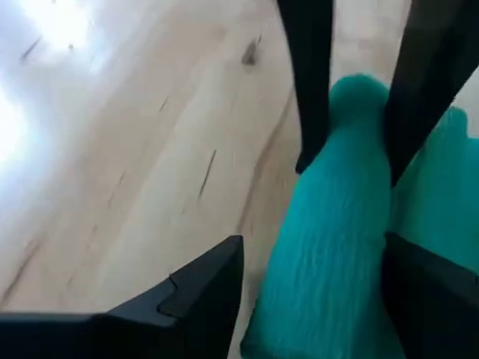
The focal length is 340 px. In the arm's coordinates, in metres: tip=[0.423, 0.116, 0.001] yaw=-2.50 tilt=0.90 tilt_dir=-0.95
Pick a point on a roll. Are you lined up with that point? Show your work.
Roll: at (330, 281)
Spot straight below the gripper: (306, 248)
Error right in the picture ≈ 0.004 m
Error up in the picture ≈ -0.016 m
Picture right, in the arm's axes = (cos(yaw), sin(yaw)) = (cos(-2.50), sin(-2.50)) = (-0.801, -0.598)
Picture up, in the arm's axes = (-sin(yaw), cos(yaw)) = (0.598, -0.801)
Move = error right * picture right + error up * picture up = 0.004 * (-0.801, -0.598) + (-0.016) * (0.598, -0.801) = (-0.013, 0.010) m
New position = tip + move = (0.423, 0.116) + (-0.013, 0.010) = (0.410, 0.126) m
Length of the move = sqrt((-0.013)^2 + 0.010^2) = 0.016 m
Lined up (within 0.02 m)? 0.016 < 0.02, so yes
